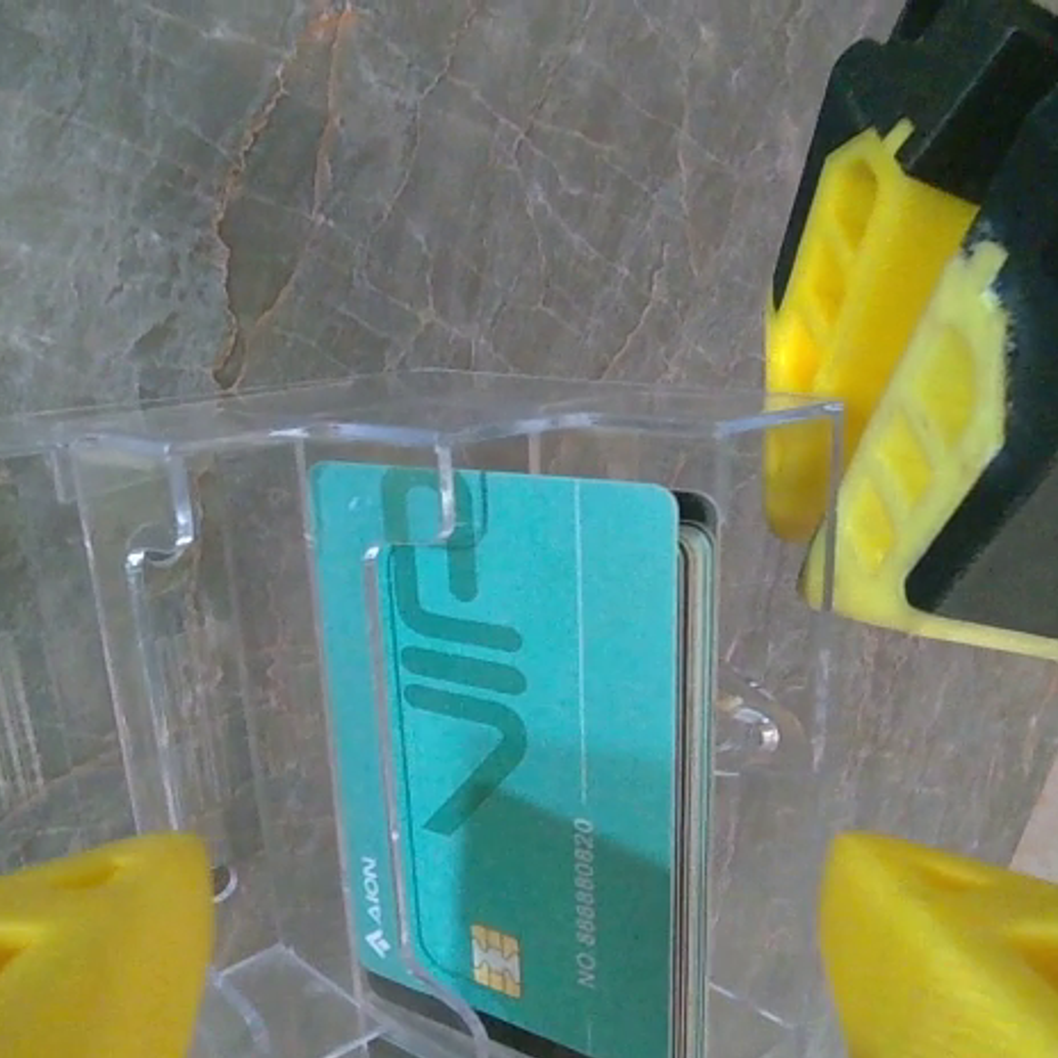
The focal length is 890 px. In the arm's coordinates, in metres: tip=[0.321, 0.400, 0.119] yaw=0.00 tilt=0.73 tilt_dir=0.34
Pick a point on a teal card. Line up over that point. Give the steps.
Teal card: at (507, 755)
Where the gripper would land: (179, 637)
Gap right in the image ≈ 0.013 m
Gap up in the image ≈ 0.003 m
Image right, in the arm's axes = (cos(yaw), sin(yaw)) = (cos(0.00), sin(0.00)) = (1.000, 0.000)
Image up, in the arm's axes = (-sin(yaw), cos(yaw)) = (0.000, 1.000)
Move = gap right * image right + gap up * image up = 0.013 * (1.000, 0.000) + 0.003 * (0.000, 1.000) = (0.013, 0.003) m
New position = tip + move = (0.321, 0.400) + (0.013, 0.003) = (0.334, 0.403) m
Length of the move = sqrt(0.013^2 + 0.003^2) = 0.013 m
Lined up already (within 0.02 m)? 0.013 < 0.02, so yes
